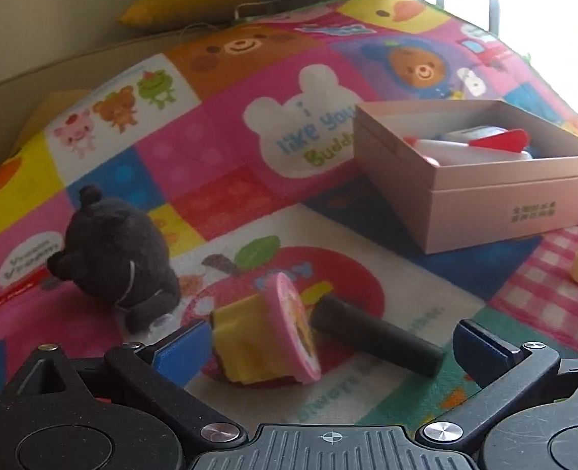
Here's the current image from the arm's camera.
Q1. Guess how far the dark plush bear near [120, 258] is from the lens.
A1. 21.3 cm from the camera.

Q2. Check if the black cylinder near [376, 342] is closer to camera than the spot at [56, 155].
A2. yes

Q3. distance the spot at [517, 202] and the black cylinder near [376, 342]
A3. It comes to 16.2 cm.

Q4. Is it the case that the spot at [562, 208] is closer to the camera than the spot at [456, 119]?
A4. yes

Q5. how far is it the spot at [441, 369] to the dark plush bear near [120, 258]
A5. Close to 19.3 cm.

